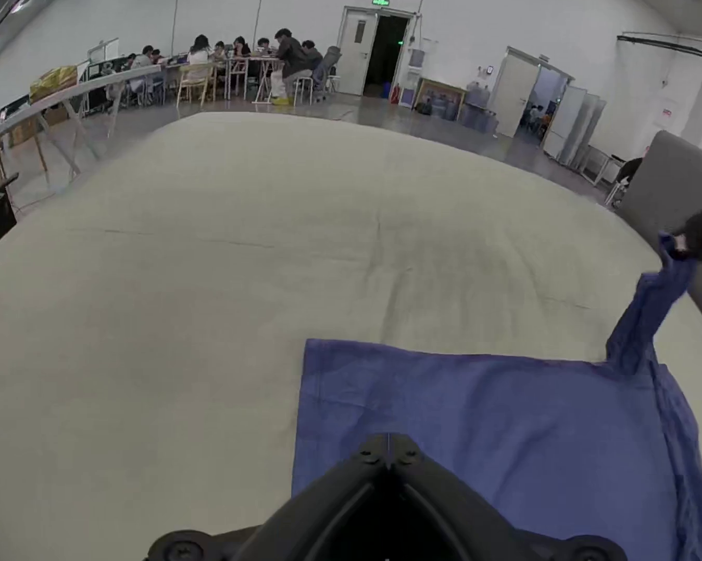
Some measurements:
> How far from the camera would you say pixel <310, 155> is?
69.1 centimeters
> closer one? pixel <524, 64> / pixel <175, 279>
pixel <175, 279>
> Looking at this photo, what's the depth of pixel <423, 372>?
26.6 centimeters
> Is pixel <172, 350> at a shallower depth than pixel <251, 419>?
nope
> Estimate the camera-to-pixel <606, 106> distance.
454.8 centimeters
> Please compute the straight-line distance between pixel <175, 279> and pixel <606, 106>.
875.4 centimeters
